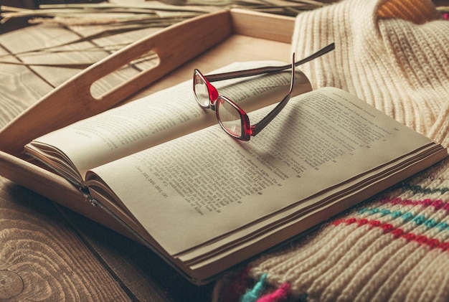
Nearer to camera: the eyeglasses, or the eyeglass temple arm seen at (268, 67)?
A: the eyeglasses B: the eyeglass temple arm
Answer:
A: the eyeglasses
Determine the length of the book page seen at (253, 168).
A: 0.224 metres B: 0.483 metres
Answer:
A: 0.224 metres
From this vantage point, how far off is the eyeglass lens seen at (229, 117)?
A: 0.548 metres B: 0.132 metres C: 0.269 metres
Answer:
A: 0.548 metres
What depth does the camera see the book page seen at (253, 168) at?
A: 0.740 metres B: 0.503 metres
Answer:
B: 0.503 metres
